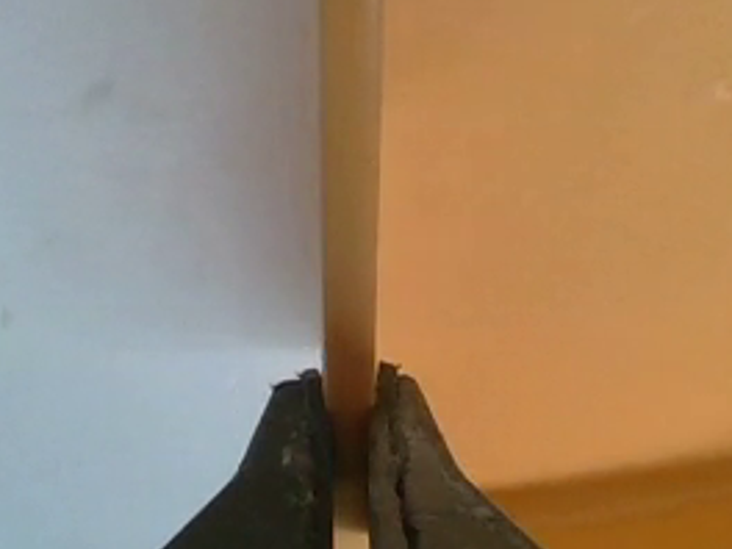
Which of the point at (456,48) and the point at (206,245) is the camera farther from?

the point at (206,245)

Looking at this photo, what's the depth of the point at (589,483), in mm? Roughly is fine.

255 millimetres

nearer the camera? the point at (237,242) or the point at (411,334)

the point at (411,334)

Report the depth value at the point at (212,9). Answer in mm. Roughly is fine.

231 millimetres

